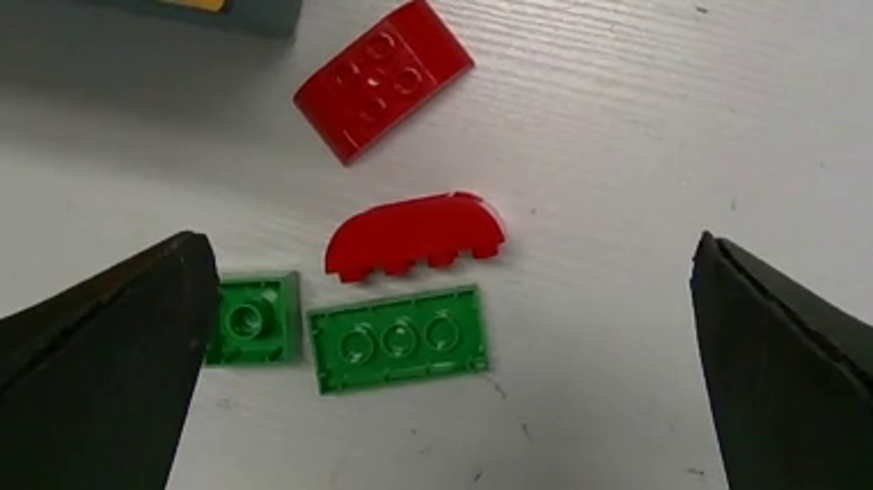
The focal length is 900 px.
Prompt: From the camera's view, to reach the red lego near (406, 56), which way must the green square lego near (257, 319) travel horizontally?
Response: Right

Prompt: Which vertical direction in the image is the red lego near (406, 56) from the green square lego near (257, 319)? Answer up or down.
Response: Up

